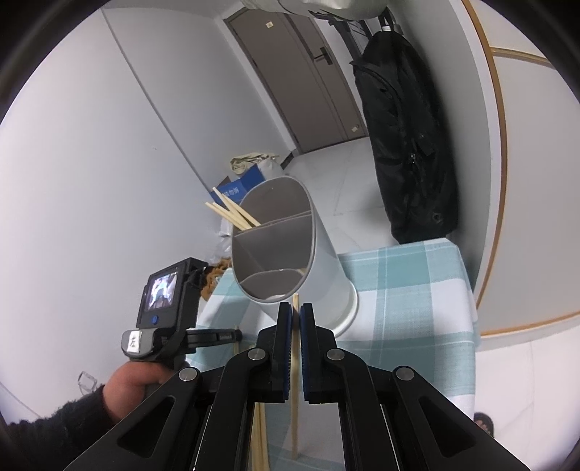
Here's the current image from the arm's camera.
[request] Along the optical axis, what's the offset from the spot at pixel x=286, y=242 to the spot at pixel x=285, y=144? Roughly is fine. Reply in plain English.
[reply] Behind the spot at pixel x=286, y=242, at a greater camera distance, sits the spot at pixel x=285, y=144, by 86 inches.
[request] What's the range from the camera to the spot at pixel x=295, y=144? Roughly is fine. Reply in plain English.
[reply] The spot at pixel x=295, y=144 lies at roughly 96 inches from the camera.
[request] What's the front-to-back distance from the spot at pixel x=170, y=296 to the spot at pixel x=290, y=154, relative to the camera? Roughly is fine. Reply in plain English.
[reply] The range offset of the spot at pixel x=290, y=154 beyond the spot at pixel x=170, y=296 is 89 inches.
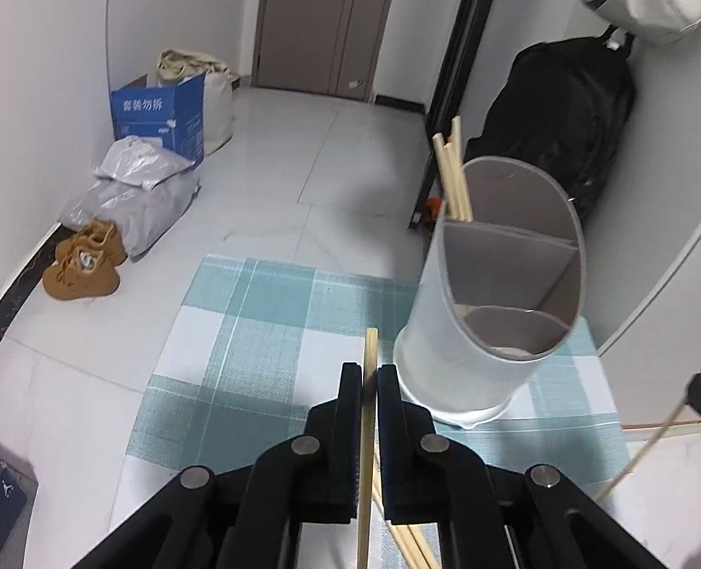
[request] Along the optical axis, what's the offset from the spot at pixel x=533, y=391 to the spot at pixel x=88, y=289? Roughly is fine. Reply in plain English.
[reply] Behind the spot at pixel x=533, y=391, at a greater camera distance, sits the spot at pixel x=88, y=289, by 18 inches.
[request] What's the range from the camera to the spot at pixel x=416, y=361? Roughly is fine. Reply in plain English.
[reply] The spot at pixel x=416, y=361 lies at roughly 10 inches from the camera.
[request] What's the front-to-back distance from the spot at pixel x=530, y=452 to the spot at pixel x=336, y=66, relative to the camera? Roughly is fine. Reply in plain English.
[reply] The range offset of the spot at pixel x=336, y=66 beyond the spot at pixel x=530, y=452 is 72 inches.
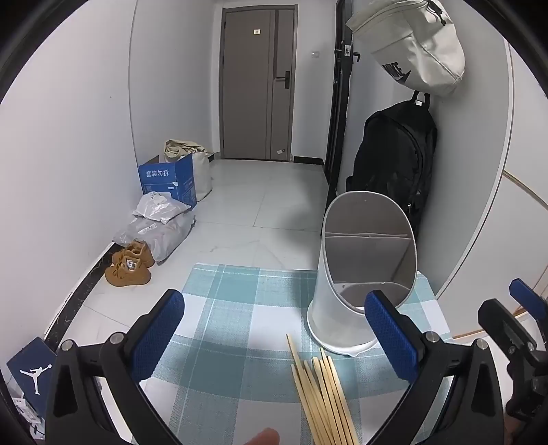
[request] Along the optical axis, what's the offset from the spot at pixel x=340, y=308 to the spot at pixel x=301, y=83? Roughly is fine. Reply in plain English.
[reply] Behind the spot at pixel x=340, y=308, at a greater camera distance, sits the spot at pixel x=301, y=83, by 66 inches.
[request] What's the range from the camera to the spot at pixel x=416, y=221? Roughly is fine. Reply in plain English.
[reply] The spot at pixel x=416, y=221 lies at roughly 16 inches from the camera.
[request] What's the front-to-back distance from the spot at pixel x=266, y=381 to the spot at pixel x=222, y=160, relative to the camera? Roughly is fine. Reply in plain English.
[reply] The range offset of the spot at pixel x=222, y=160 beyond the spot at pixel x=266, y=381 is 87 inches.
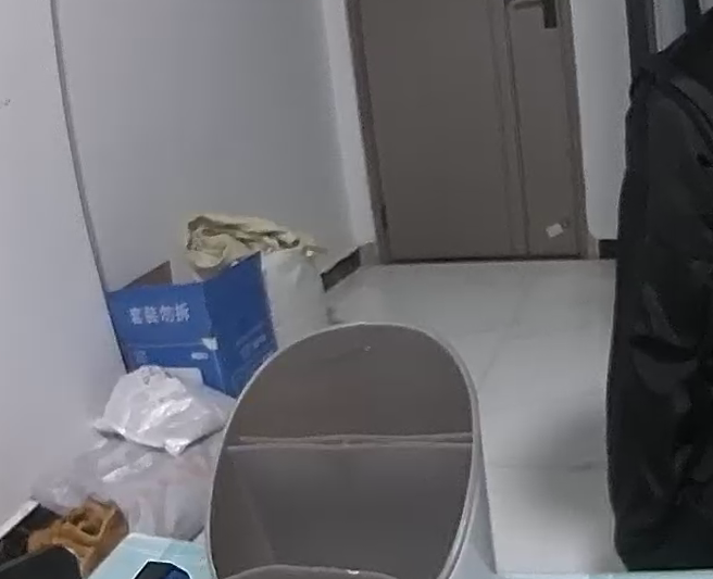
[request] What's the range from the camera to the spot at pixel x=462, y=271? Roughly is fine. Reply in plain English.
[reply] The spot at pixel x=462, y=271 lies at roughly 99 inches from the camera.
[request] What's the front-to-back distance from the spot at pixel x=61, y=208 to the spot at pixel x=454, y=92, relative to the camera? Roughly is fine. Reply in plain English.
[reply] The range offset of the spot at pixel x=454, y=92 beyond the spot at pixel x=61, y=208 is 44 inches.
